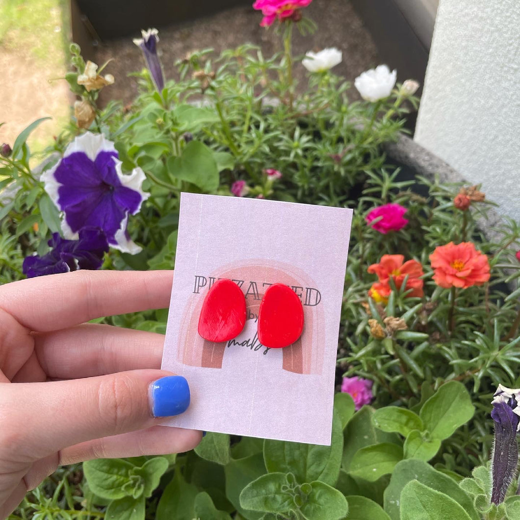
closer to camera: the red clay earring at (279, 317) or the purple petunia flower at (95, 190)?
The red clay earring.
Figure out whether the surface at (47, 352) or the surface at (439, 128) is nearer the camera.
The surface at (47, 352).
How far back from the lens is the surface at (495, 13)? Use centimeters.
35.7 cm.
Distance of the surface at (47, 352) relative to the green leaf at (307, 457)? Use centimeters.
11.5 cm.
